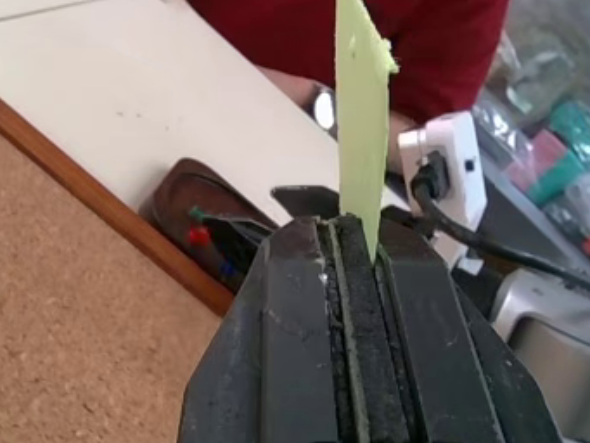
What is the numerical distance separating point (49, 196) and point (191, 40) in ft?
1.26

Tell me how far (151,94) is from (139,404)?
27.0 cm

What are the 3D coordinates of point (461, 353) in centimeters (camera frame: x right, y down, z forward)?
(1.6, 1.3, 6.7)

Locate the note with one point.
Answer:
[362, 87]

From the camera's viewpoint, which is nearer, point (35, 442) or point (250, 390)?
point (250, 390)

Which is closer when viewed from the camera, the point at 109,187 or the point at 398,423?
the point at 398,423

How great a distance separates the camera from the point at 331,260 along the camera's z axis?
79 mm

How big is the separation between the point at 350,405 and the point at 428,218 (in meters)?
0.24

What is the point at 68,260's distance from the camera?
26.7 cm

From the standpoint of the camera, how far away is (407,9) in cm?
77.0

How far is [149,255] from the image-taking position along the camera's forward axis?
1.018 ft

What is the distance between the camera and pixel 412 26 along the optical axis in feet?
2.58

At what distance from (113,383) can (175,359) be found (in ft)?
0.12

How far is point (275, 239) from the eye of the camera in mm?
82

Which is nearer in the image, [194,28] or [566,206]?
[194,28]

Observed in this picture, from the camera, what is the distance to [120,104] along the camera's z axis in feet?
1.37

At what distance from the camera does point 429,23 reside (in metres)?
0.78

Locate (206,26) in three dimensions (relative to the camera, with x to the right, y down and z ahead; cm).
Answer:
(-9.4, -20.7, 71.2)
